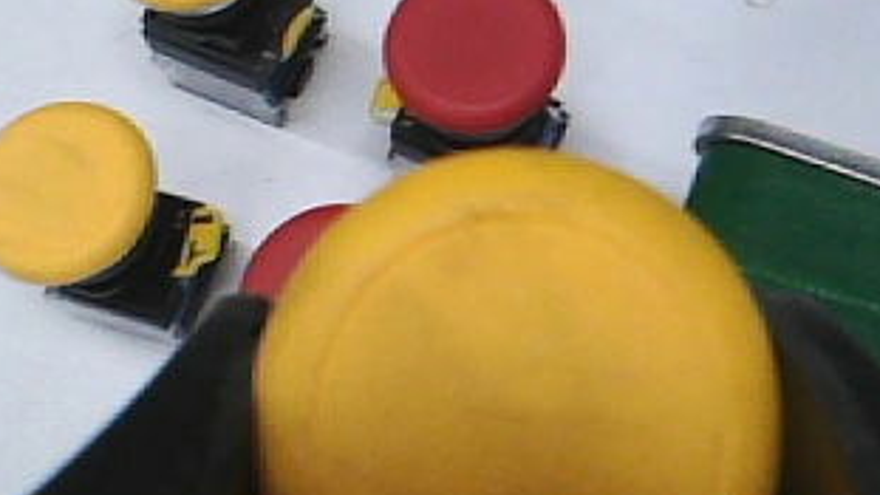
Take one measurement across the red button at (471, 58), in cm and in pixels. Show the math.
True size ≈ 3.7 cm
Opposite edges: (383, 67), (563, 50)
Apparent size = sqrt((563 - 383)^2 + (67 - 50)^2) = 181 px
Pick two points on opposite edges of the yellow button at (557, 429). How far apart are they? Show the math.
True size ≈ 3.9 cm
Opposite edges: (258, 429), (782, 429)
Apparent size = 782 - 258 = 524 px
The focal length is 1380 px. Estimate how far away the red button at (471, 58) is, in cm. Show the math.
Depth = focal length * true size / apparent size = 1380 * 3.7 / 181 = 28.2 cm
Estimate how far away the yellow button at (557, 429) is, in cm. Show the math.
Depth = focal length * true size / apparent size = 1380 * 3.9 / 524 = 10.3 cm
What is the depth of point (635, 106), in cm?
36.0
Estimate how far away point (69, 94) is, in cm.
36.9
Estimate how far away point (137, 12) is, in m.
0.378
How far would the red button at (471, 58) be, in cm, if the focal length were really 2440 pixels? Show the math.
Depth = focal length * true size / apparent size = 2440 * 3.7 / 181 = 49.9 cm
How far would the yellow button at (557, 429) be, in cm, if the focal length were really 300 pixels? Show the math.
Depth = focal length * true size / apparent size = 300 * 3.9 / 524 = 2.2 cm
